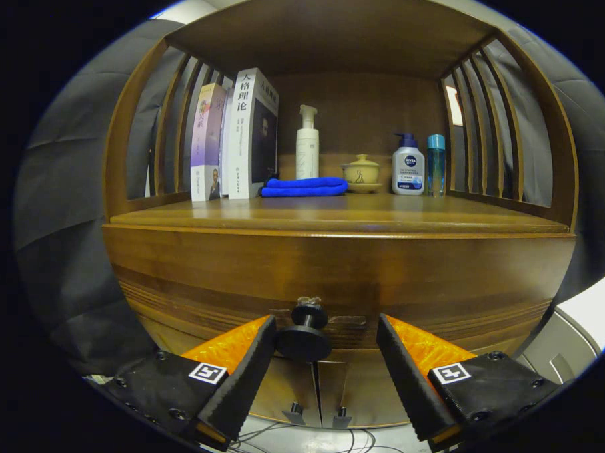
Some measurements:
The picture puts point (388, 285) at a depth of 139mm.
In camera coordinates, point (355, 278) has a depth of 142mm.
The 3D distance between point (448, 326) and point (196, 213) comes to 256mm.
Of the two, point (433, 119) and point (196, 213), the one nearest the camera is point (196, 213).
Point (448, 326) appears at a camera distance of 139mm.
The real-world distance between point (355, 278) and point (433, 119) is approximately 496mm.
